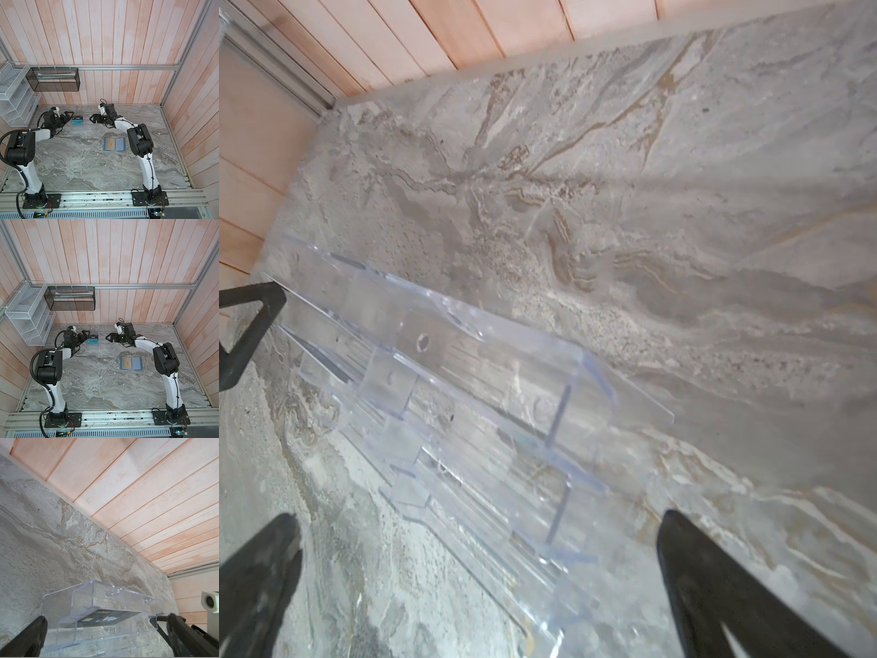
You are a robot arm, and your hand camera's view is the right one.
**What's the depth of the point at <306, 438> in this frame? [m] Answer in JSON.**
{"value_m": 0.274}

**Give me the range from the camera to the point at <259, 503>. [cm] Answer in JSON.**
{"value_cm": 28.0}

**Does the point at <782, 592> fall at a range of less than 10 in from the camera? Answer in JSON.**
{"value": true}

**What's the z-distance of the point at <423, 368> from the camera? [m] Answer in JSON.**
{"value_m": 0.235}

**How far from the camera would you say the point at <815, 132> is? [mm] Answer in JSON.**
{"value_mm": 174}

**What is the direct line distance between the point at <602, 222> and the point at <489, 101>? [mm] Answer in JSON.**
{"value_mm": 158}

